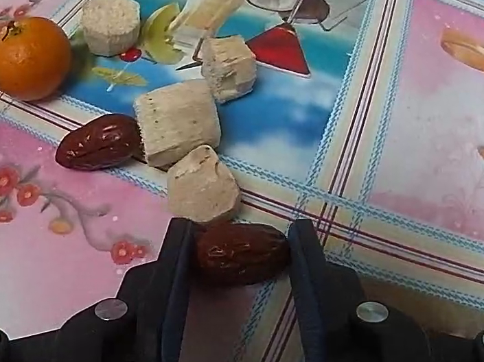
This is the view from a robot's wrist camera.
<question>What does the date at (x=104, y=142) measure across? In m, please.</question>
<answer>My estimate is 0.017 m.</answer>
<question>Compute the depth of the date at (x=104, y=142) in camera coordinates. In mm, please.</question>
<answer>133 mm from the camera.</answer>
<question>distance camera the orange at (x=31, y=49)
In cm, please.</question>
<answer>It's roughly 14.4 cm from the lens.</answer>
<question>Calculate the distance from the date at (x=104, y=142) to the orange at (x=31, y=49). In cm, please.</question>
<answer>approx 4.9 cm</answer>
